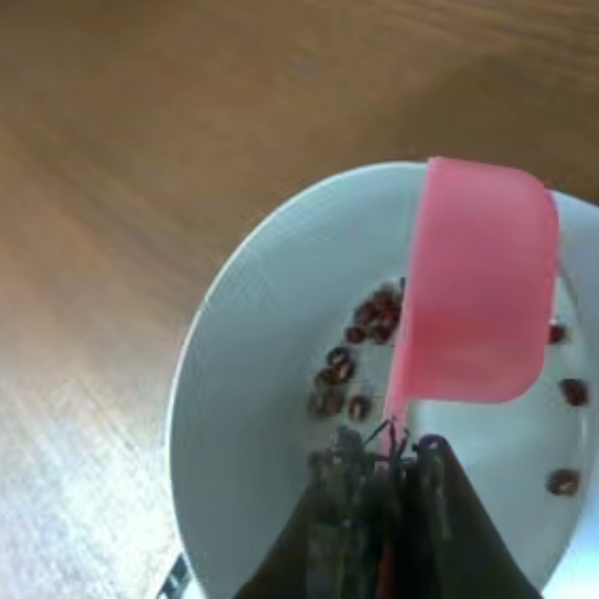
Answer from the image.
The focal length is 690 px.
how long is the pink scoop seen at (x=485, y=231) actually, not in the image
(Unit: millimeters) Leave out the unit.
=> 39
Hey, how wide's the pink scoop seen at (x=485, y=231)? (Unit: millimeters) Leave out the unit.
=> 24
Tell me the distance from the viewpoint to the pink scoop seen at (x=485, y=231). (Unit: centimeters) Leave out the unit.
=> 11.2
